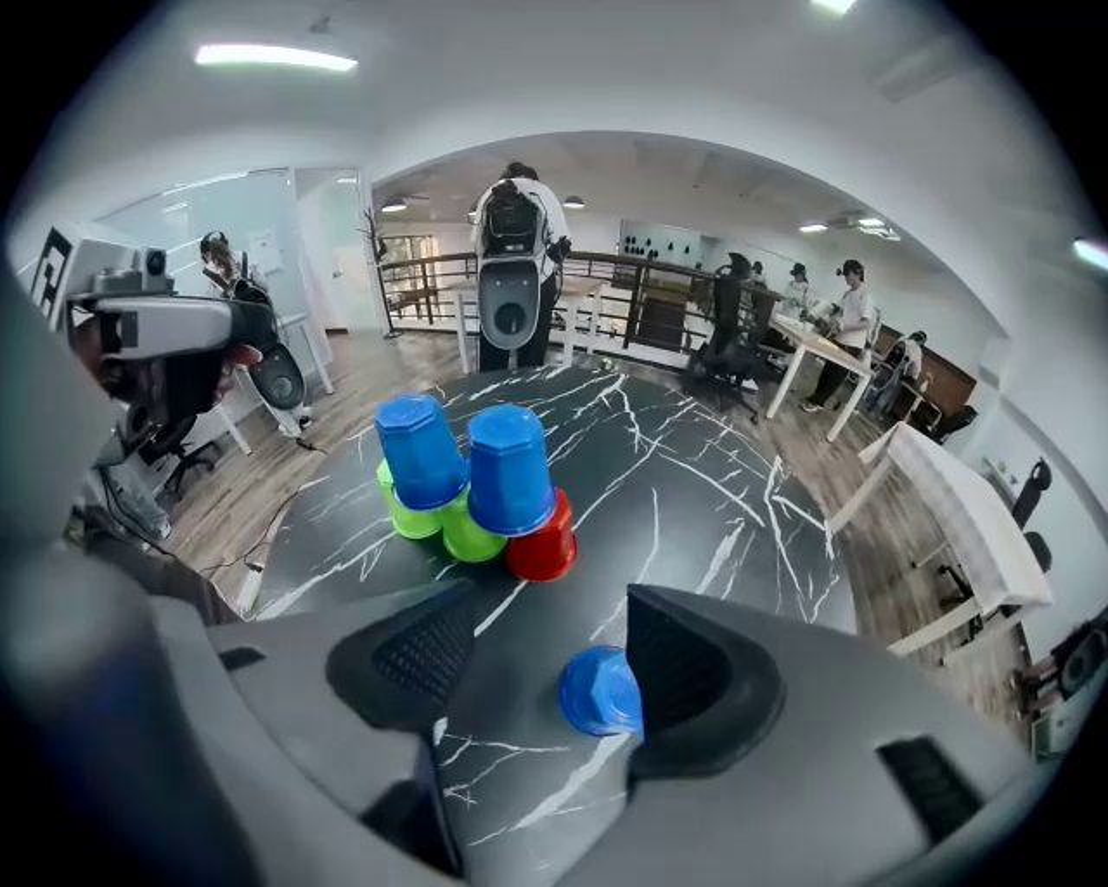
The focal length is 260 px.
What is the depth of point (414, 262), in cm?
259.7
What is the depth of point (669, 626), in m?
0.065
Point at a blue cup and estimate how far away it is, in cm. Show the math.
Pixel: (428, 470)
Endpoints: (389, 460), (454, 442)
Size in pixels = √((454 − 389)² + (460 − 442)²) = 67 px
Actual size ≈ 5.0 cm
Distance from the camera = focal length × actual size / size in pixels = 260 × 5.0 / 67 = 19.4 cm
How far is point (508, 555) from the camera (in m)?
0.247
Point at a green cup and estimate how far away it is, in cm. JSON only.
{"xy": [412, 525], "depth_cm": 25.4}
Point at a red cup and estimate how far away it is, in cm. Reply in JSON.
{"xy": [544, 555], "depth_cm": 21.6}
